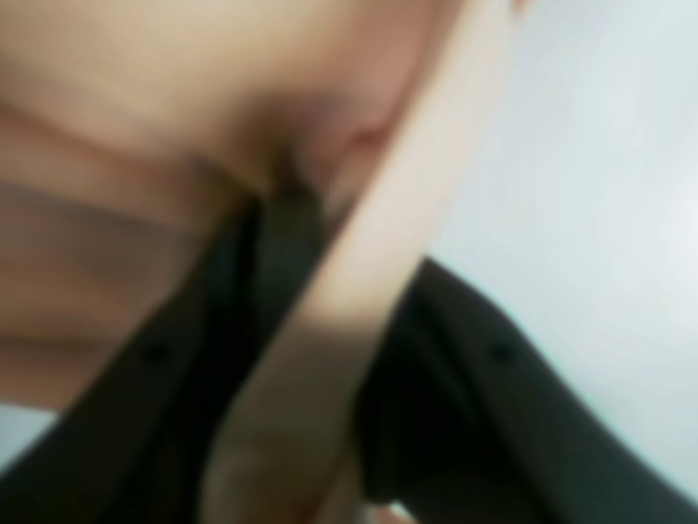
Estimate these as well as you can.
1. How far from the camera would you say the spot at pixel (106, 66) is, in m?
0.127
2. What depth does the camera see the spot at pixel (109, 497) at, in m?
0.062
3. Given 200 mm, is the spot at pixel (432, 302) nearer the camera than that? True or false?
true
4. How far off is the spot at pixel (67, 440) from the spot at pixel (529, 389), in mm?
47
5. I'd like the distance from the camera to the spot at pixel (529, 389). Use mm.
78
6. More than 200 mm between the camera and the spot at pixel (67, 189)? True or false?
false
